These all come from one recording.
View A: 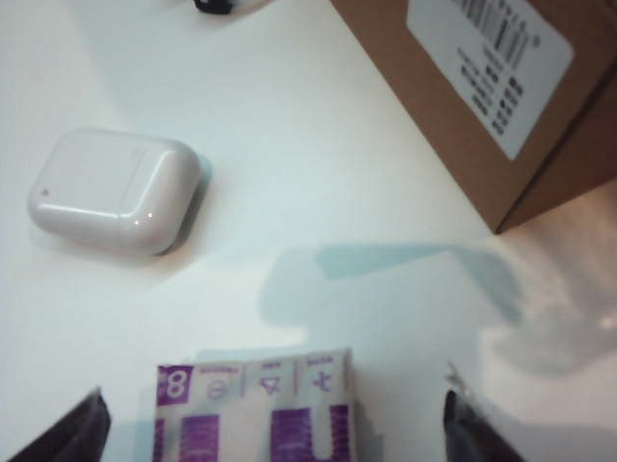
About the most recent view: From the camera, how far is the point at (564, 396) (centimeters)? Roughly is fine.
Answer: 13 centimeters
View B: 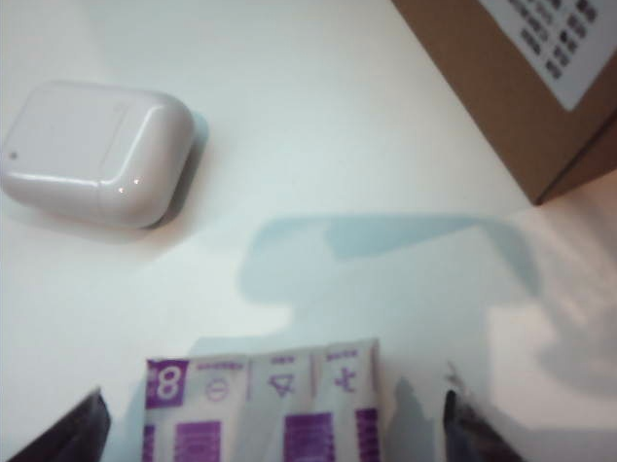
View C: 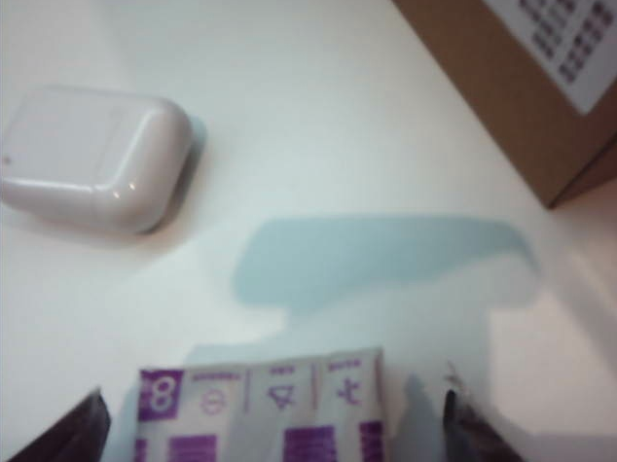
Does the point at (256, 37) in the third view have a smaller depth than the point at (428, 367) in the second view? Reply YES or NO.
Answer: NO
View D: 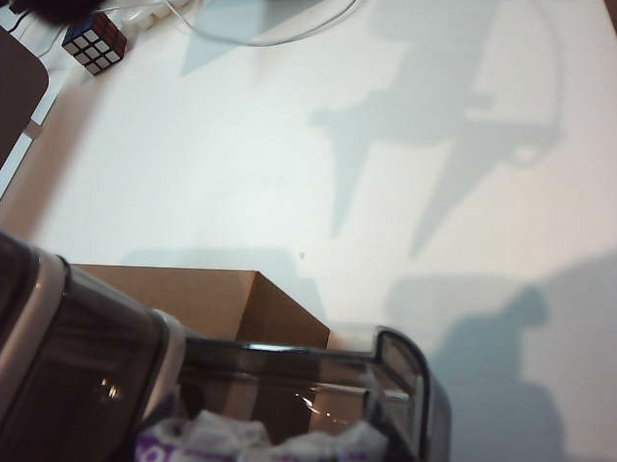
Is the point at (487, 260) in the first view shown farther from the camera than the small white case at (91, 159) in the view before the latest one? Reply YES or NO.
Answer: YES
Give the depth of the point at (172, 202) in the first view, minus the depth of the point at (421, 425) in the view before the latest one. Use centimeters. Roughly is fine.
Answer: 4 centimeters
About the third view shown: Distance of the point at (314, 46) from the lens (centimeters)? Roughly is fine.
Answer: 16 centimeters
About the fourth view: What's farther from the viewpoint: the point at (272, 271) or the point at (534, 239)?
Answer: The point at (272, 271)
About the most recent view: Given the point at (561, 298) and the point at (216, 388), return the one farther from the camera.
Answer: The point at (561, 298)
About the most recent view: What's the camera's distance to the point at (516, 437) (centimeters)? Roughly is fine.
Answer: 22 centimeters
